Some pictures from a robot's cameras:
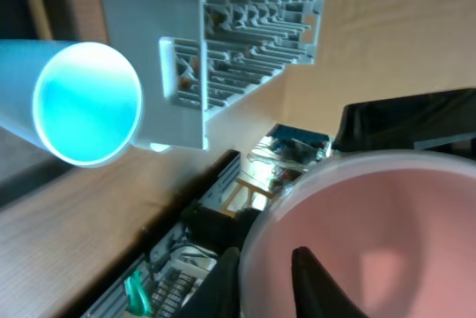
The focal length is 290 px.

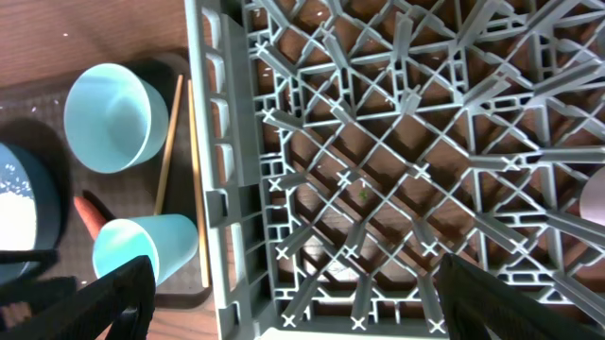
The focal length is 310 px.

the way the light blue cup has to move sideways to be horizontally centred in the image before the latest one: right.
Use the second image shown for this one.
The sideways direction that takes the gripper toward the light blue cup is left.
